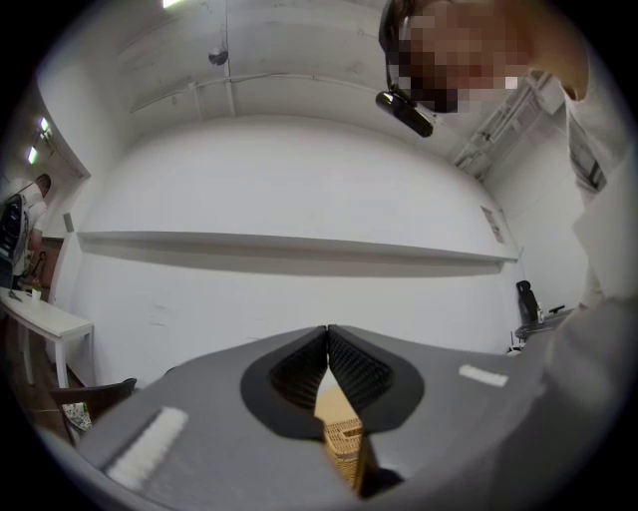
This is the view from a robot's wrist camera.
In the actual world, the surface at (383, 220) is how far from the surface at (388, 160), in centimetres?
78.2

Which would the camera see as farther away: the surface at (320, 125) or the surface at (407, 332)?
surface at (320, 125)

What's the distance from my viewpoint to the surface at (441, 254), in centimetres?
93.6

